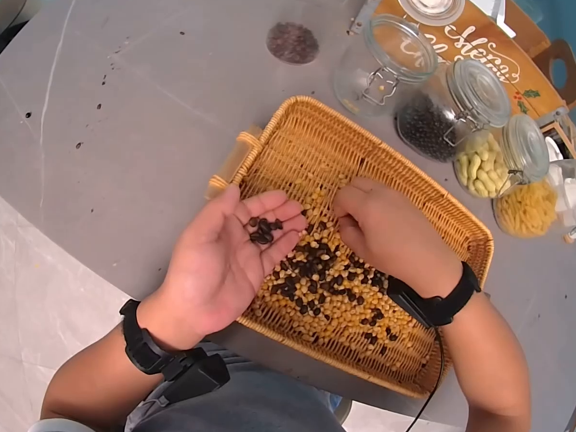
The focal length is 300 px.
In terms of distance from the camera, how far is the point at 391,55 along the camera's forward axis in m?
0.418

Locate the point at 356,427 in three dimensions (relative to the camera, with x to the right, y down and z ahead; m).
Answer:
(0.321, 0.929, 1.039)

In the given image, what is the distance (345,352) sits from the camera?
0.325m

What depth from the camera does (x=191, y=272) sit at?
20.7 centimetres

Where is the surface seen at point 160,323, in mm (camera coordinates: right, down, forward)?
(-99, 84, 207)

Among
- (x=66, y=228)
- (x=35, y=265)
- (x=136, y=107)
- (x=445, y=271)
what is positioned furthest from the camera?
(x=35, y=265)

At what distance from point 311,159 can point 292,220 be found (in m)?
0.102

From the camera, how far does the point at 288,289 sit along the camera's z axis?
31.5 cm

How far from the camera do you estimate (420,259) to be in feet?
0.802

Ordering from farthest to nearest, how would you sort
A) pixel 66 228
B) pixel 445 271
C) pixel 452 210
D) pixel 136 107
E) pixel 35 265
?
1. pixel 35 265
2. pixel 452 210
3. pixel 136 107
4. pixel 66 228
5. pixel 445 271

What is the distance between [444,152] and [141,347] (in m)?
0.440

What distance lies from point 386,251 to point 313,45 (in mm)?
309

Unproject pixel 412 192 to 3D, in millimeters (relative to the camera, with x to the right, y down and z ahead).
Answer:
(170, -33, 377)

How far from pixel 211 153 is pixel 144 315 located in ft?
0.663

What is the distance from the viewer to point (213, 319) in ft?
0.732

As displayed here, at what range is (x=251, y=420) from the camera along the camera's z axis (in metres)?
0.245

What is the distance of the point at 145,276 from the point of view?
0.975 ft

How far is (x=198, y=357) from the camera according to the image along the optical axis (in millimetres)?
220

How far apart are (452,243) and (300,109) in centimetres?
28.5

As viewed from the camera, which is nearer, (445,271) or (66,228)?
(445,271)

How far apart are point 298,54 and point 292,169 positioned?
173 millimetres

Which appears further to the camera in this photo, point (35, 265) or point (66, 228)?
point (35, 265)
